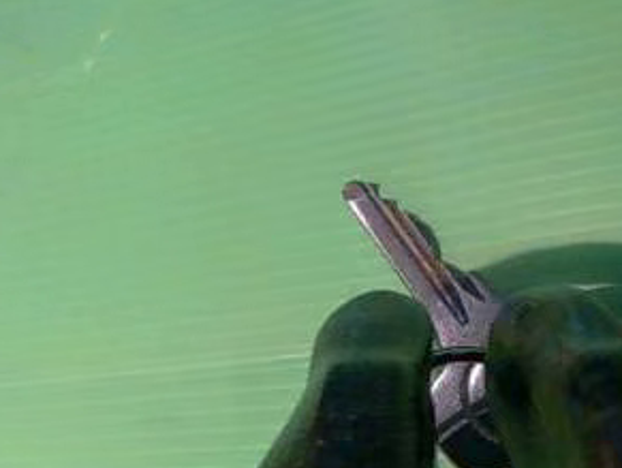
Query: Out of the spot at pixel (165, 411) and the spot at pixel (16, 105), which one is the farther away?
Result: The spot at pixel (16, 105).
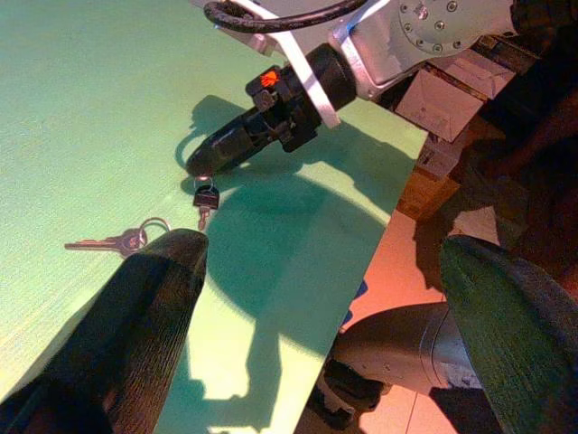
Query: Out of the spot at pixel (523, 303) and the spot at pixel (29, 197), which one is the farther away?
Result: The spot at pixel (29, 197).
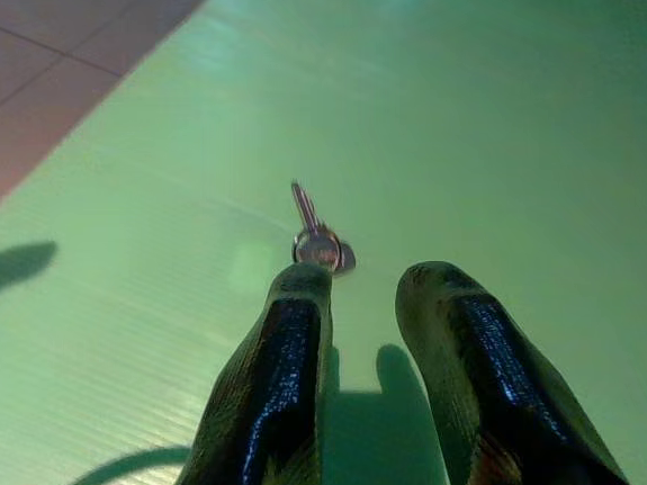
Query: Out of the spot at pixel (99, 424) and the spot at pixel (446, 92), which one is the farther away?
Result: The spot at pixel (446, 92).
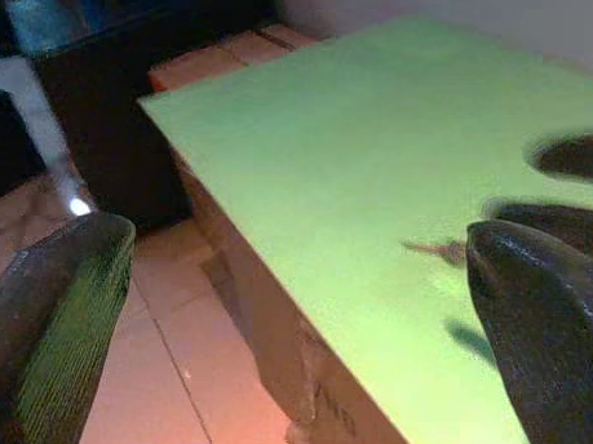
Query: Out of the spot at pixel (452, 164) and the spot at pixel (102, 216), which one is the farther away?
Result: The spot at pixel (452, 164).
